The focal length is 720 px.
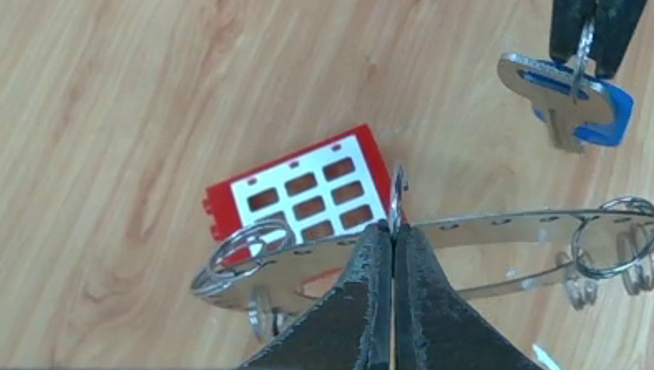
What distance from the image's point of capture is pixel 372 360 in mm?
83

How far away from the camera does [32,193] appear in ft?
1.516

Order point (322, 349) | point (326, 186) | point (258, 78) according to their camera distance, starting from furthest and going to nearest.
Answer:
point (258, 78), point (326, 186), point (322, 349)

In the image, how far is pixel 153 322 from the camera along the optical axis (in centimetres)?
42.0

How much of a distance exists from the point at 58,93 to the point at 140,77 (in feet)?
0.181

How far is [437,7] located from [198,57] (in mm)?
155

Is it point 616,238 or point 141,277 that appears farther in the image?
point 141,277

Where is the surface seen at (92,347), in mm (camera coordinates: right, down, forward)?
(-131, 91, 424)

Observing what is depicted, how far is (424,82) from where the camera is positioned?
425 millimetres

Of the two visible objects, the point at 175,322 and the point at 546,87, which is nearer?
the point at 546,87

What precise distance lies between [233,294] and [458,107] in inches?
10.38

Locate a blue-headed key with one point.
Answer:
(578, 108)

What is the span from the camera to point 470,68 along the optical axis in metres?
0.421

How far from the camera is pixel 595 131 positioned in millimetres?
132

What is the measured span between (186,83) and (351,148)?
133mm

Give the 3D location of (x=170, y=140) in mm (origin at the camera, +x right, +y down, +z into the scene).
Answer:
(-95, -28, 452)

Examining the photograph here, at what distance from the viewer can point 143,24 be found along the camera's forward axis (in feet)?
1.580

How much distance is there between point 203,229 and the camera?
429 millimetres
